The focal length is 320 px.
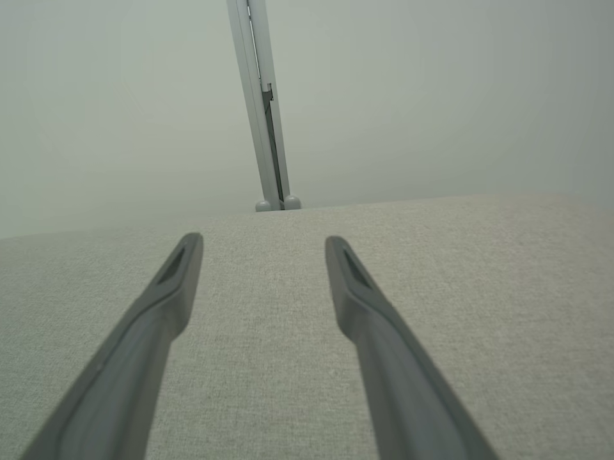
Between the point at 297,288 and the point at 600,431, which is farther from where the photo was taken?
the point at 297,288

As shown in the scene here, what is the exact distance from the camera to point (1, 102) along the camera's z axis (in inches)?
24.74

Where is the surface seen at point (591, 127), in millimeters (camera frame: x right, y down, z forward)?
(552, -200, 652)

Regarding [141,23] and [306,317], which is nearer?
[306,317]

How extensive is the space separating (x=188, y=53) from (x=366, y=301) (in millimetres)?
664

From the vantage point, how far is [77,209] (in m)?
0.783

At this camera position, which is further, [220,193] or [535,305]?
[220,193]

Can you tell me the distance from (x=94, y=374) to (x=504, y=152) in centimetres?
79.1

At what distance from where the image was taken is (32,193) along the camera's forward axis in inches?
29.87

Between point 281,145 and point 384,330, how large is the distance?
0.652 meters

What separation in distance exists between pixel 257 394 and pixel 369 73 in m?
0.592

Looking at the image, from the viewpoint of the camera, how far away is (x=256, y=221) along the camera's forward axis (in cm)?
43.0

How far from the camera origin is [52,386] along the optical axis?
22.0 centimetres

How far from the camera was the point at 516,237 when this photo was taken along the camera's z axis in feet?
1.136

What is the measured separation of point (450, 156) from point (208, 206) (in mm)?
559

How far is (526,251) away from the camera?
324 mm

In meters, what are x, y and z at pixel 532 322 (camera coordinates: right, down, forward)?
(0.168, 0.069, 0.252)

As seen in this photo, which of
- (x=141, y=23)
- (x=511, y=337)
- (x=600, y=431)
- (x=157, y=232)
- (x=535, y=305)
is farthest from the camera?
(x=141, y=23)

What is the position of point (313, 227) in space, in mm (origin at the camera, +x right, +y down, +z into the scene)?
(7, -3, 400)

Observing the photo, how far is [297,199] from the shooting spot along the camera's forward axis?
0.755 metres

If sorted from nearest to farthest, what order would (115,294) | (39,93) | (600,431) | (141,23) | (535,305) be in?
(600,431) → (535,305) → (115,294) → (141,23) → (39,93)

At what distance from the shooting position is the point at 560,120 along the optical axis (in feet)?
2.125

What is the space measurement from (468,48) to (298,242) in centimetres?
50.3
